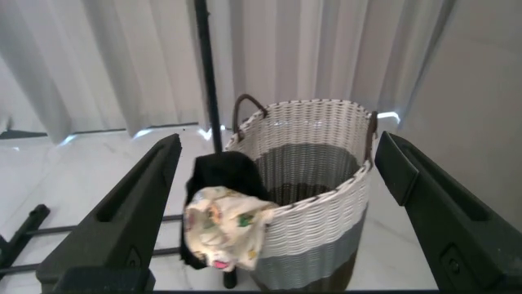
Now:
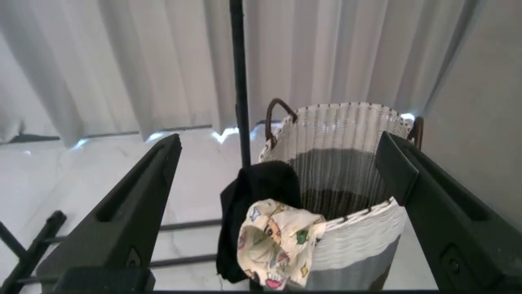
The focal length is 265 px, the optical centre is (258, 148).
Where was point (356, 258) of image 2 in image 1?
[311, 244]
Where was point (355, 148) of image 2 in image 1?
[328, 143]
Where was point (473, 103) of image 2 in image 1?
[448, 101]
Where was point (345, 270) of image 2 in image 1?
[302, 257]
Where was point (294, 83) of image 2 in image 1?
[278, 82]
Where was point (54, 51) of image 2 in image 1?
[41, 49]
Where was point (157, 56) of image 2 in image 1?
[143, 54]
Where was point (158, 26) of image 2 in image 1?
[144, 25]
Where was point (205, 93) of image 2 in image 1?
[192, 91]
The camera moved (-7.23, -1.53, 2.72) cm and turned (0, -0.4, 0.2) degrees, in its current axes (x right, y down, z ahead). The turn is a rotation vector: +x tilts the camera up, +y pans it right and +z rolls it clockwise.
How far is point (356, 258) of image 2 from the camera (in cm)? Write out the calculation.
Same point in image 1: (311, 244)
Lens distortion: small
With the camera's turn undone = (311, 244) rotated by (0, 0.4, -0.2) degrees = (313, 244)
Disparity in x = 313 - 356 = -43 px
Pixels from centre = 313 - 258 = 55 px
Depth = (focal length * move right - pixels from centre * move ahead) / disparity = (265 * (-7.23) - 55 * 2.72) / (-43) = (-1915.95 - 149.6) / (-43) = -2065.55 / (-43) = 48.0 cm
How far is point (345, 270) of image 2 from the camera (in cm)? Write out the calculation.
Same point in image 1: (302, 257)
Lens distortion: small
With the camera's turn undone = (302, 257) rotated by (0, 0.4, -0.2) degrees = (304, 257)
Disparity in x = 304 - 345 = -41 px
Pixels from centre = 304 - 258 = 46 px
Depth = (focal length * move right - pixels from centre * move ahead) / disparity = (265 * (-7.23) - 46 * 2.72) / (-41) = (-1915.95 - 125.12) / (-41) = -2041.07 / (-41) = 49.8 cm
